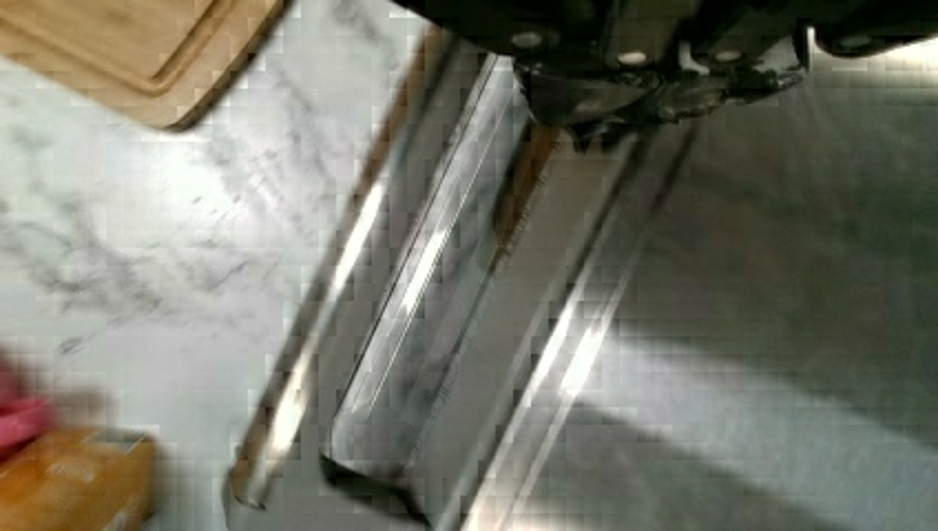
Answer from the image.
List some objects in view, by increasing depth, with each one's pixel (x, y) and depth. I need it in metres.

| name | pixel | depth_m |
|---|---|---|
| orange box | [69, 479] | 0.304 |
| pink object | [23, 419] | 0.304 |
| wooden cutting board | [155, 63] | 0.337 |

